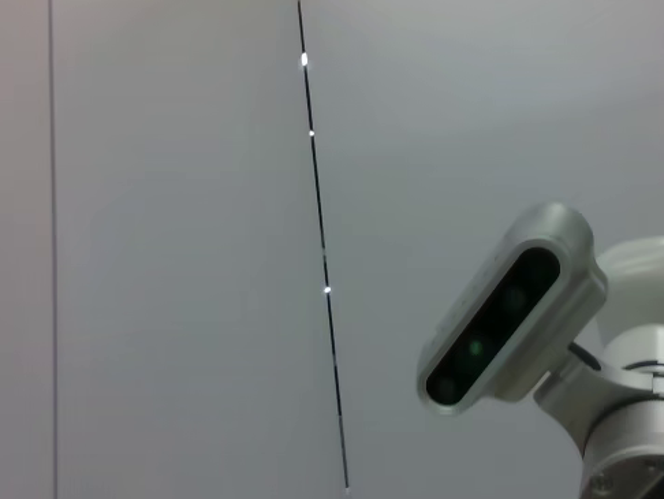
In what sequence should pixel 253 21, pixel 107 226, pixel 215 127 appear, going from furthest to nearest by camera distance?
pixel 253 21, pixel 215 127, pixel 107 226

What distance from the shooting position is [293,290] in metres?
0.822

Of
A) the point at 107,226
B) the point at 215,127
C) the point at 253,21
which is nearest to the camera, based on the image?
the point at 107,226

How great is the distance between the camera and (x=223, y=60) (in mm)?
778

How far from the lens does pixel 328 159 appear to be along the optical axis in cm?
92.1

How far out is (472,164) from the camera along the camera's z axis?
2.789 ft

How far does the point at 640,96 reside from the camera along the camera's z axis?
2.599ft

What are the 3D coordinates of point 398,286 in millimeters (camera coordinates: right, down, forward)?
(69, 38, 866)

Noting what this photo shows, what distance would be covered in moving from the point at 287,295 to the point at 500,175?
24.3 cm

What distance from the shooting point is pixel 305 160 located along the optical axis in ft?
2.991

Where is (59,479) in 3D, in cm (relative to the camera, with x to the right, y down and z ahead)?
(-15.7, 13.2, 47.4)

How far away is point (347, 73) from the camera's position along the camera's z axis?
927 millimetres

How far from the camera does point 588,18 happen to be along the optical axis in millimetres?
825

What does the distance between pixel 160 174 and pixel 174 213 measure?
1.27 inches

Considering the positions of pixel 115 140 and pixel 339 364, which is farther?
pixel 339 364

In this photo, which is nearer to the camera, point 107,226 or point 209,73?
point 107,226

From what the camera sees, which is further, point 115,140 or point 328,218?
point 328,218

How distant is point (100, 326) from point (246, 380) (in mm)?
193

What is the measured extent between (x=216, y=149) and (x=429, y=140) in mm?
248

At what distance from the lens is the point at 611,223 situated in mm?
784

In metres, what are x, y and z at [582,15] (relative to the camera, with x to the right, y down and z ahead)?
(0.242, -0.225, 0.828)

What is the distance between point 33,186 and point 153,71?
19.2 cm

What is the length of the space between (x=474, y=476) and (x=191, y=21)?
0.498 m
